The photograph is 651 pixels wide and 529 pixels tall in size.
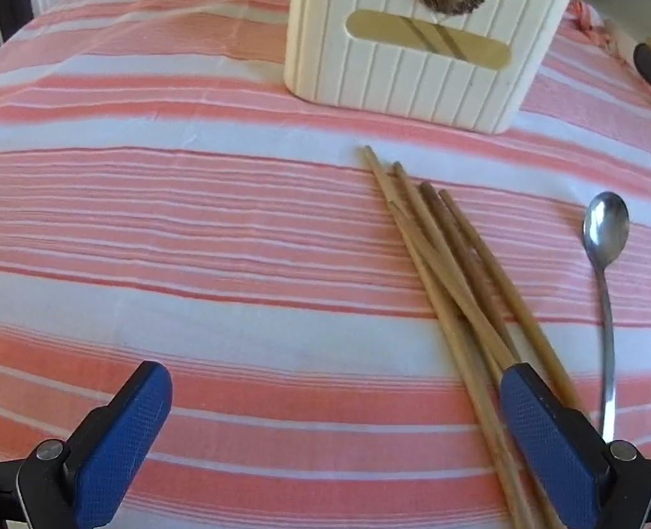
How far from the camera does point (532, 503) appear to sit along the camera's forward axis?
0.359ft

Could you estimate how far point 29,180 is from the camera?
0.165 meters

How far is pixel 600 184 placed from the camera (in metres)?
0.227

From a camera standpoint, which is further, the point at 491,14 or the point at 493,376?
the point at 491,14

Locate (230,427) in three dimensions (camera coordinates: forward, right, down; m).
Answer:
(0.119, -0.031, 0.053)

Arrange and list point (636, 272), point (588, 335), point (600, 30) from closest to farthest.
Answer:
point (588, 335)
point (636, 272)
point (600, 30)

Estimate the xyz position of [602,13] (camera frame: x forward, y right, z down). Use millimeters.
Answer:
(476, 505, -456)

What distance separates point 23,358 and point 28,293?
0.029 metres

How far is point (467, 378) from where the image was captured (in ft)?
0.448

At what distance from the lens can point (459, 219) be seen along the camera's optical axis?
7.10 inches

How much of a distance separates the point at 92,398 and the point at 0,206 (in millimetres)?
124

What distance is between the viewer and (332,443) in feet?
0.394

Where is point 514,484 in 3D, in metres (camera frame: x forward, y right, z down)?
(0.114, 0.067, 0.079)

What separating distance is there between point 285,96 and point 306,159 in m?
0.061

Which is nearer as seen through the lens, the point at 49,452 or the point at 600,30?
the point at 49,452

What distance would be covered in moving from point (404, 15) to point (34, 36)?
0.372 m

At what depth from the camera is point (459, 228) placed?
7.08 inches

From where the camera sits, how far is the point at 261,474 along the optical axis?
0.112 meters

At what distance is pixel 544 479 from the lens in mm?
73

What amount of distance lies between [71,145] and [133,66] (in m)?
0.088

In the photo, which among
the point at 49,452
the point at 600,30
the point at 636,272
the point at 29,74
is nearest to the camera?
the point at 49,452

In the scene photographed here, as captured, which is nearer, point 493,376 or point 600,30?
point 493,376

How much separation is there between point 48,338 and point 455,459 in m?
0.157
